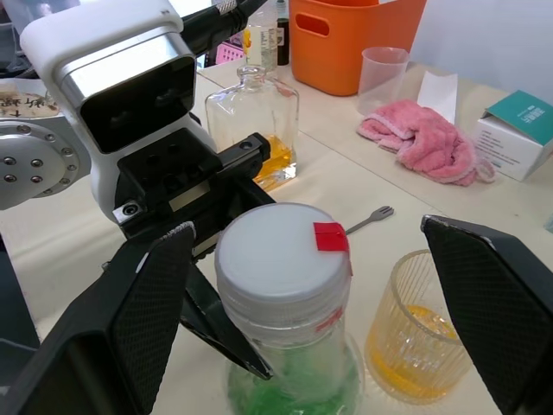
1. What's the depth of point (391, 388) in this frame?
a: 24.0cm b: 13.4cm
a
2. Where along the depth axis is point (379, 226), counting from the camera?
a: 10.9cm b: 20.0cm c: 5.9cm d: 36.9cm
d
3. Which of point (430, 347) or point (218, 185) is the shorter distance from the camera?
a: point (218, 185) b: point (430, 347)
a
